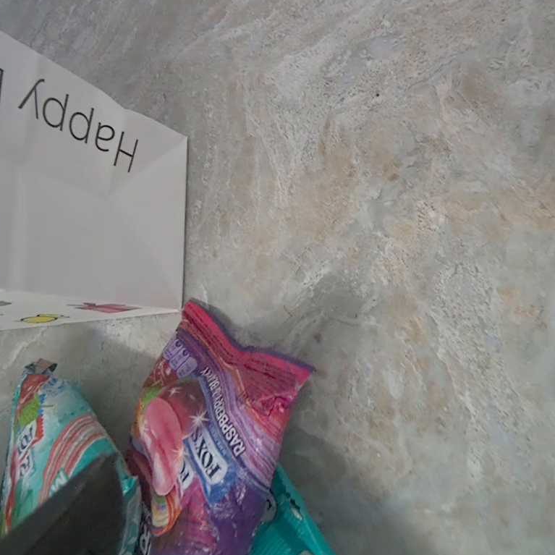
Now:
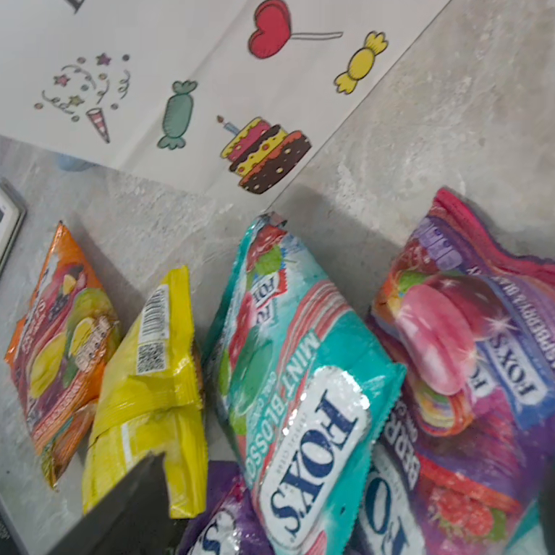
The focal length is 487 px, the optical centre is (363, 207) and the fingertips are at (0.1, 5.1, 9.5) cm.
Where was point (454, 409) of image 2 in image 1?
[169, 506]
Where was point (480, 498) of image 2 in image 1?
out of view
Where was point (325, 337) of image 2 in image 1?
[72, 472]
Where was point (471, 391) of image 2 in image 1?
[180, 485]
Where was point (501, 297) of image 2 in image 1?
[205, 394]
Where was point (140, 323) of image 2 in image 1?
out of view
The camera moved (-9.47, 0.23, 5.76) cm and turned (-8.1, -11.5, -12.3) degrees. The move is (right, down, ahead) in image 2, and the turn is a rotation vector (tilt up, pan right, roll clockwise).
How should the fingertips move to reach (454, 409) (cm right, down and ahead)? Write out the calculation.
In image 1: (169, 506)
Lens distortion: small
Corrected for the turn = (169, 506) rotated by (8.1, 11.5, 12.3) degrees = (239, 372)
Disparity in x = 239 - 454 = -215 px
Pixels from centre = 239 - 363 = -124 px
Depth = (focal length × move right - pixels from centre × move ahead) / disparity = (487 × (-9.47) - (-124) × 5.76) / (-215) = (-4611.89 - (-714.24)) / (-215) = -3897.65 / (-215) = 18.1 cm
Right of the camera ≈ 3.4 cm
Down from the camera ≈ 7.0 cm
From the fingertips = (right, down, depth) - fingertips = (3.4, 7.0, 18.1) - (0.1, 5.1, 9.5) = (3.3, 1.9, 8.6) cm
Between the fingers? no
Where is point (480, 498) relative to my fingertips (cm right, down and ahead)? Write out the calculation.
In image 1: out of view, so can't triangulate
Estimated depth ≈ 17.1 cm
Right of the camera ≈ 4.1 cm
Down from the camera ≈ 9.6 cm
From the fingertips = (right, down, depth) - fingertips = (4.1, 9.6, 17.1) - (0.1, 5.1, 9.5) = (4.0, 4.5, 7.6) cm
Between the fingers? no
